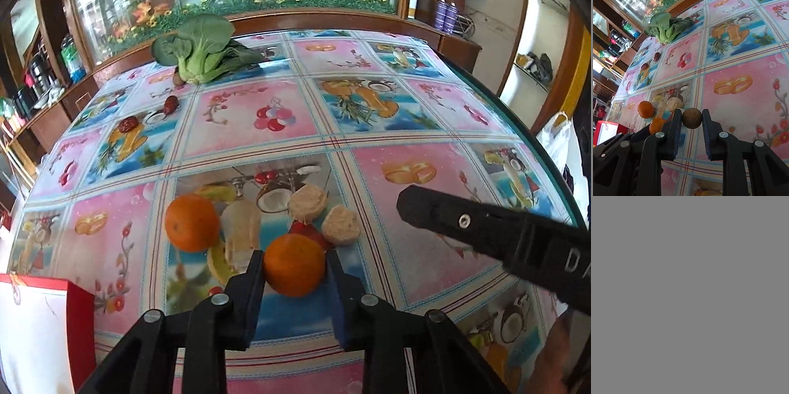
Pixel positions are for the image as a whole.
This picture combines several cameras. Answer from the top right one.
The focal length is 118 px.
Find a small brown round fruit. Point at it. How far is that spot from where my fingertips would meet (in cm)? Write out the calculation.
Where the fingertips would meet: pixel (692, 114), depth ~ 12.9 cm
Small brown round fruit: pixel (692, 118), depth ~ 11.4 cm
Ahead = object depth - fingertip depth = 11.4 - 12.9 = -1.5 cm
Right of the fingertips ~ 0.0 cm
Down from the fingertips ~ 0.0 cm
Total distance = sqrt(ahead**2 + right**2 + down**2) = sqrt((-1.5)**2 + 0.0**2 + 0.0**2) = 1.5 cm
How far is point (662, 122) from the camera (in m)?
0.16
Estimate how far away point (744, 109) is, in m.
0.12
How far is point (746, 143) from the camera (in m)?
0.07
